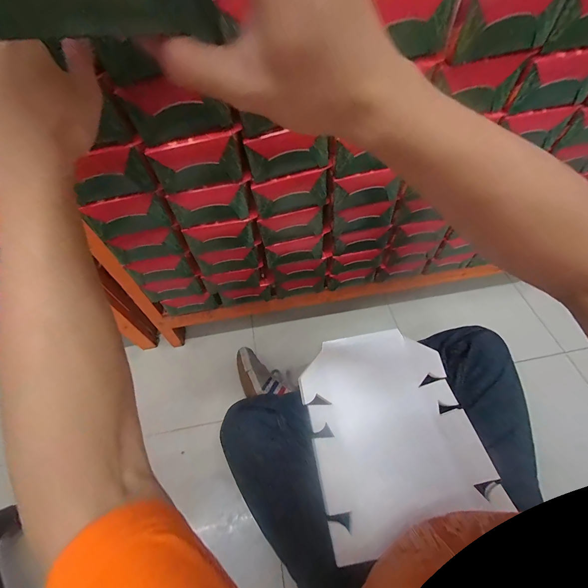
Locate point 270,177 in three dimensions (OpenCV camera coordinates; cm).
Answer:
(-3.4, -16.6, 41.5)

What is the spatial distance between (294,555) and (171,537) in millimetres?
366

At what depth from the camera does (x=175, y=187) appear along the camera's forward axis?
39.4 cm

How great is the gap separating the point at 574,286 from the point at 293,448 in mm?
430

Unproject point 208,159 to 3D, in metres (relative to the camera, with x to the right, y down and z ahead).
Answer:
(-0.111, -0.175, 0.377)

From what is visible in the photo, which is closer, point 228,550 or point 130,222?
point 130,222

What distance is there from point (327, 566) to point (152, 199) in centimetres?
58.0

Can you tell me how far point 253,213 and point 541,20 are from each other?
0.396 meters

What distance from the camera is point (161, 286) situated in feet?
1.868

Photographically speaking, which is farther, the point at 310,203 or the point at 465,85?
the point at 310,203

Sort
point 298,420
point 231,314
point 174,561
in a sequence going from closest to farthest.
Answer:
1. point 174,561
2. point 298,420
3. point 231,314

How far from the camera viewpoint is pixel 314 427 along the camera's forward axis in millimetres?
520

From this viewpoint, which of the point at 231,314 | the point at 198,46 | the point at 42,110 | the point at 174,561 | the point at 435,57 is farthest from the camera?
the point at 231,314

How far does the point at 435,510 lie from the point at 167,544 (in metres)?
0.464

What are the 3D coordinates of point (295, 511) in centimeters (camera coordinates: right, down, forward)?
(0.3, 33.6, 44.7)

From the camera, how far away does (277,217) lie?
0.476 m

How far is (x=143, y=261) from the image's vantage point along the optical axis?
1.661 ft

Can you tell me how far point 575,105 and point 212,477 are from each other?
0.882m

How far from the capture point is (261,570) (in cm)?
54.2

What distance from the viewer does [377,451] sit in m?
0.525

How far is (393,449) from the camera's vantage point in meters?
0.527

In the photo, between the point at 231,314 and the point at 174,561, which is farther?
the point at 231,314

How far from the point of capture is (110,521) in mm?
165
